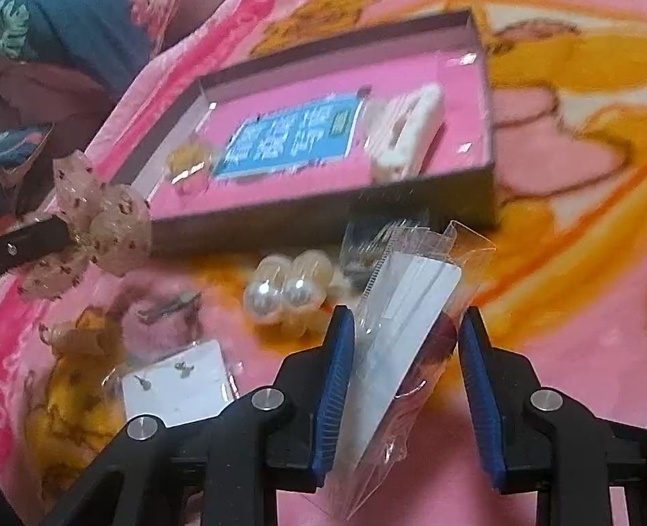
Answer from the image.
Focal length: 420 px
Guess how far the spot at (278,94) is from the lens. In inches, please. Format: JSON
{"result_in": 15.4}

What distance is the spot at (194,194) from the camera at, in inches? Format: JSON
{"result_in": 12.9}

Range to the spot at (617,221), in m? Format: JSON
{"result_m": 0.170}

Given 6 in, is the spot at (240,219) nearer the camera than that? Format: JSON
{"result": false}

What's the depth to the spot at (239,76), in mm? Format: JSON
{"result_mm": 413}

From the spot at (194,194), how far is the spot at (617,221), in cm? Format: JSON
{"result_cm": 29.7}

